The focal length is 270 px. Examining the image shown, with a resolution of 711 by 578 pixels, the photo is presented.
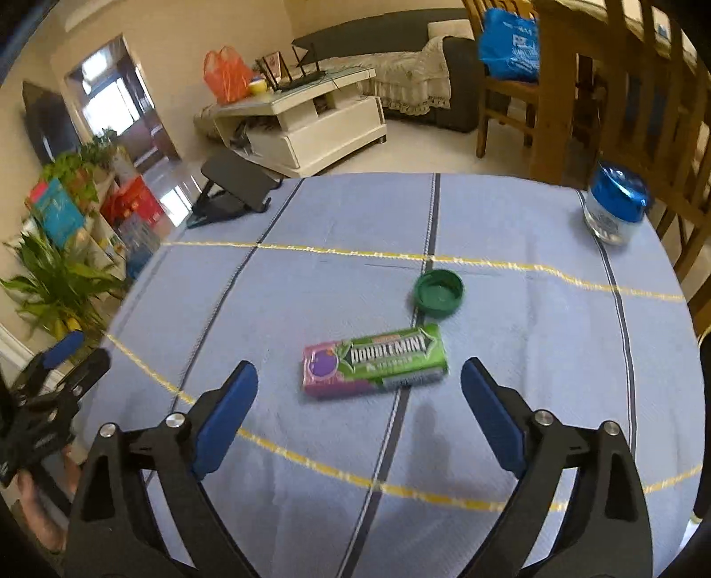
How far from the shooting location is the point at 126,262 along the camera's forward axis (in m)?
0.927

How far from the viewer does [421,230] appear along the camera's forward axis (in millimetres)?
232

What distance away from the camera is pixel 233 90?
123.1cm

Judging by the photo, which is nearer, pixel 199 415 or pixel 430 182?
pixel 199 415

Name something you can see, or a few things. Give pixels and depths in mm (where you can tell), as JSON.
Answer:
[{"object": "blue tablecloth", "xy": [511, 338], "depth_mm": 157}, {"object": "blue lid", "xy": [616, 209]}, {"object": "green bottle cap", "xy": [439, 295], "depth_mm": 183}]

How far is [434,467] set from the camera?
12.2 centimetres

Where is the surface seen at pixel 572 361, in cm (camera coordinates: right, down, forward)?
(14.2, 5.0, 13.5)

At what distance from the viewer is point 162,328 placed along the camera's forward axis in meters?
0.229

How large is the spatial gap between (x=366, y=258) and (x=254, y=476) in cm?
18.6

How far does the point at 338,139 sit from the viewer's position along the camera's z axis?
3.910 feet

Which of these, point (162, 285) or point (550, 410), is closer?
point (550, 410)

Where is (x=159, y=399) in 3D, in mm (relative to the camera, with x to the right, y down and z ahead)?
(-176, 100, 179)

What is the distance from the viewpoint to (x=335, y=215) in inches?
10.59

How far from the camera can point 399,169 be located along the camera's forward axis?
115.5 cm

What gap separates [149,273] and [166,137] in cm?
318.3

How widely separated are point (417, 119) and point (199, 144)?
8.193 ft

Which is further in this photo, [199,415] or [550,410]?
[550,410]

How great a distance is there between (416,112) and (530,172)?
1009 mm
